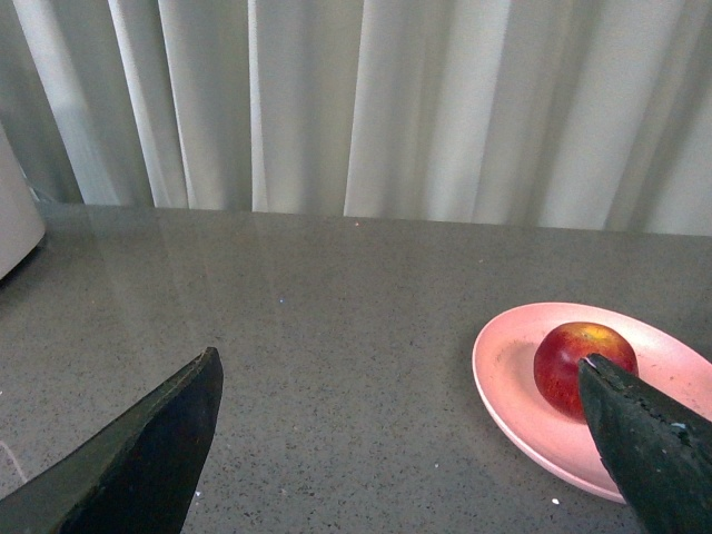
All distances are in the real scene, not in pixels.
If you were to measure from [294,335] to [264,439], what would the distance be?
0.135m

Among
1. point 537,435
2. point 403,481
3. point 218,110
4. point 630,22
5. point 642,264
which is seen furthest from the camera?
point 218,110

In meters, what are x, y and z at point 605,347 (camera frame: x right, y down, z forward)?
(0.198, 0.059, 0.349)

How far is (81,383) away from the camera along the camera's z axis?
16.46 inches

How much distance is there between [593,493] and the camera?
0.304 metres

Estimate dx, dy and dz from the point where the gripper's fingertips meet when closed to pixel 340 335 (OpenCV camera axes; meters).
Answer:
(-0.024, 0.045, 0.377)

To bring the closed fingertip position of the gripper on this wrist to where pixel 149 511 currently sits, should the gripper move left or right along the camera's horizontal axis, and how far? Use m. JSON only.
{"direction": "left", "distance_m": 0.043}

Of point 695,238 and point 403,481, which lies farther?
point 695,238

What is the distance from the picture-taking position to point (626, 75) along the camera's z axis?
58.3 centimetres

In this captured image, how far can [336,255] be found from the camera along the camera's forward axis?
631mm

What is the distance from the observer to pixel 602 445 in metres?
0.091

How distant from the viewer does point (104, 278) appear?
0.577m

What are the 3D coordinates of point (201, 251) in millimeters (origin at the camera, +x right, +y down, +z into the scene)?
(-221, -31, 638)

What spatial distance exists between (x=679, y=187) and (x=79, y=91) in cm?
91.1

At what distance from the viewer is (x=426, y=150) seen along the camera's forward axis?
69.0 centimetres

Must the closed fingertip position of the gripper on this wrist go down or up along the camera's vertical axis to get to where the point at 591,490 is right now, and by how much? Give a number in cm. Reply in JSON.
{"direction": "down", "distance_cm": 12.8}

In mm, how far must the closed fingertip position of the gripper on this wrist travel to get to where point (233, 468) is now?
291

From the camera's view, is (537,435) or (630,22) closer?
(537,435)

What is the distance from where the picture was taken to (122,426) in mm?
73

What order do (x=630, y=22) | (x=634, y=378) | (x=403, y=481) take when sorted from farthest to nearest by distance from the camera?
(x=630, y=22), (x=403, y=481), (x=634, y=378)

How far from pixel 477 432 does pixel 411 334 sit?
0.446 ft

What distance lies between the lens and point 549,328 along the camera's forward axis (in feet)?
1.556

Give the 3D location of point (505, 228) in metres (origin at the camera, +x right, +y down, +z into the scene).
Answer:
(0.239, -0.071, 0.706)

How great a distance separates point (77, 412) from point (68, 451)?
4.1cm

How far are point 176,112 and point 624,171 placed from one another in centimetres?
67.4

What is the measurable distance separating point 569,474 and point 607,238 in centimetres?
48.3

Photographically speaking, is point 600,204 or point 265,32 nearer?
point 265,32
